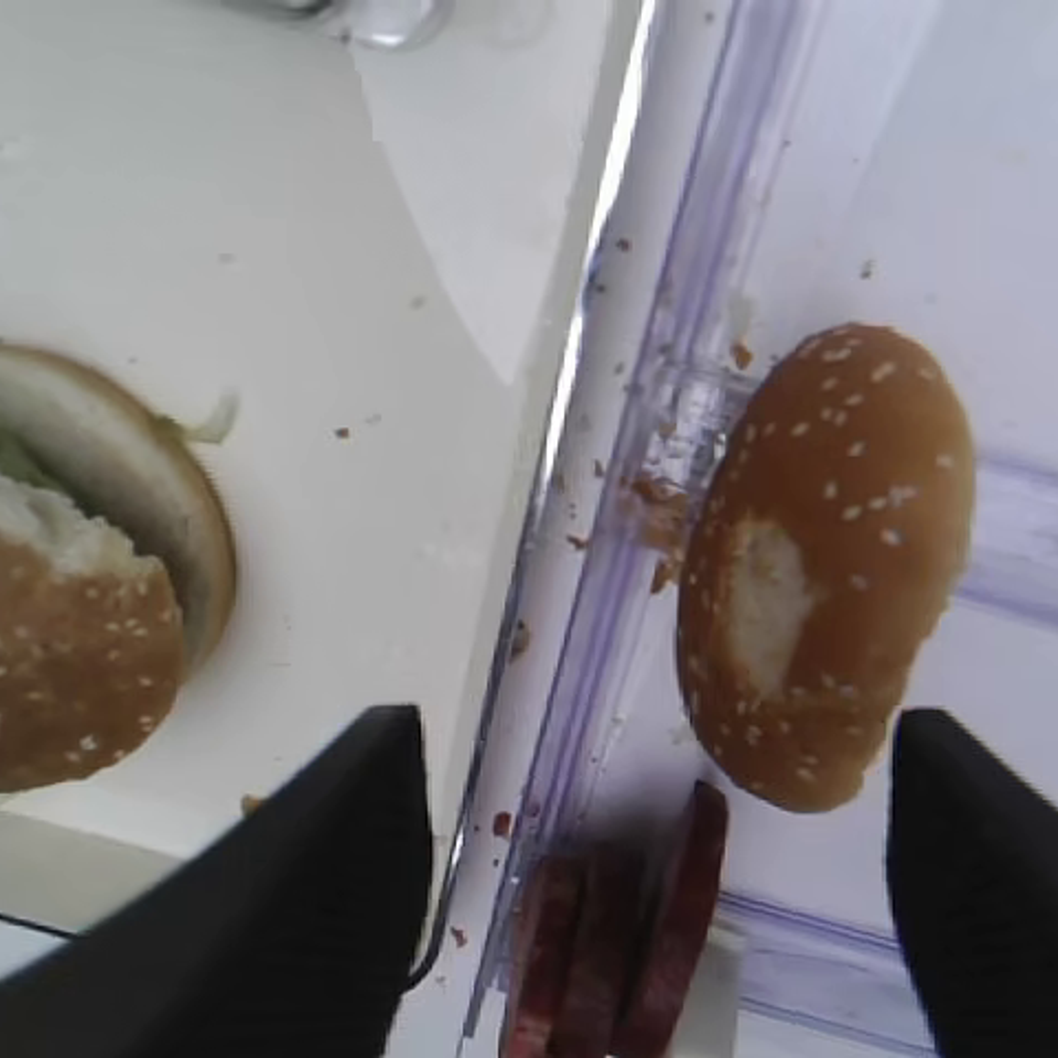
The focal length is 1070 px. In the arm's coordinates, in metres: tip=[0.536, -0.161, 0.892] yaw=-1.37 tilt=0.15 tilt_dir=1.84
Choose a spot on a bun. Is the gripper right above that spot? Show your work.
Bun: pixel (827, 549)
Going straight down, the gripper lands at: (716, 545)
Error right in the picture ≈ 0.018 m
Error up in the picture ≈ 0.009 m
Picture right, in the arm's axes = (cos(yaw), sin(yaw)) = (cos(-1.37), sin(-1.37)) = (0.199, -0.980)
Picture up, in the arm's axes = (-sin(yaw), cos(yaw)) = (0.980, 0.199)
Move = error right * picture right + error up * picture up = 0.018 * (0.199, -0.980) + 0.009 * (0.980, 0.199) = (0.012, -0.016) m
Target = tip + move = (0.536, -0.161) + (0.012, -0.016) = (0.548, -0.177) m
Length of the move = sqrt(0.012^2 + (-0.016)^2) = 0.02000 m
Lined up (within 0.02 m)? 0.02000 >= 0.02, so no
